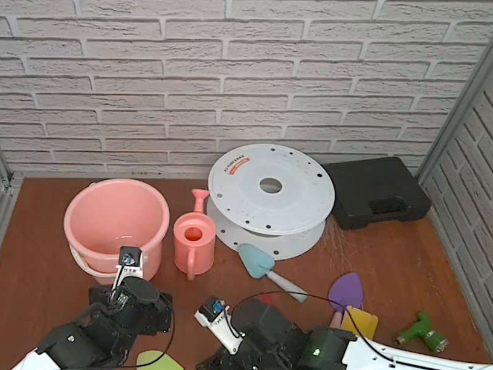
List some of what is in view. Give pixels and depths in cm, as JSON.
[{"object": "black plastic tool case", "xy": [368, 191], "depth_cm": 108.1}]
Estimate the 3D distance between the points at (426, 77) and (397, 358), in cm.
77.3
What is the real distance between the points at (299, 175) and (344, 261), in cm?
23.7
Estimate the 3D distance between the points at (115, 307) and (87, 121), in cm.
66.8
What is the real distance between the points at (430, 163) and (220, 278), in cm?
67.3
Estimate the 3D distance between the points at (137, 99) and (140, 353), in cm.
59.4
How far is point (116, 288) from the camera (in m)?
0.582
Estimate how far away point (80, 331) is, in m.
0.581
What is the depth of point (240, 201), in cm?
104.3
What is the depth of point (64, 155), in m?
1.214
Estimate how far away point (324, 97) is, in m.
1.067
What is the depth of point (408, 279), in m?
1.027
